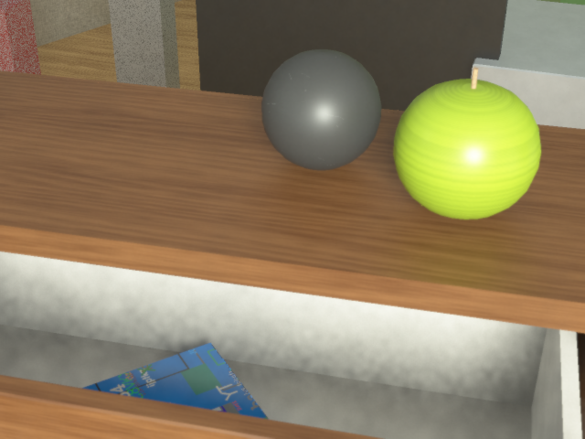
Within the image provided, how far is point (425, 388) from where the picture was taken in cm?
57.8

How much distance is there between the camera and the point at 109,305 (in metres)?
0.600

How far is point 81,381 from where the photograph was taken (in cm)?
58.4

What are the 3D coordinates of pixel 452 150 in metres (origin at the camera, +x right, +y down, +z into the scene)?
(0.076, -0.033, 0.436)

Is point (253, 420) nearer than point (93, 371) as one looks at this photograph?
Yes

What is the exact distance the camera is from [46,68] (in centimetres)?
382.9

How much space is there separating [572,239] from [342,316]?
0.158m

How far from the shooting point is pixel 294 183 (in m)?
0.508

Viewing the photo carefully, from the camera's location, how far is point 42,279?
1.974 ft

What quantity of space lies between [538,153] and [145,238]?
0.200 meters

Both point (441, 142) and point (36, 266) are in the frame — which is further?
point (36, 266)

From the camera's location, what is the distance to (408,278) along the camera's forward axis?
43.3 cm

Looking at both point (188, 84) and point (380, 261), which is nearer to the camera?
point (380, 261)

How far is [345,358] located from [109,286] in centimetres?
15.9

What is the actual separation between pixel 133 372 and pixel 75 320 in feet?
0.289

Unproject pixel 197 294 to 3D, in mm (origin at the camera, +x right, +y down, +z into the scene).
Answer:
(-60, 48, 579)

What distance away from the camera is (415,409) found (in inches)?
22.23
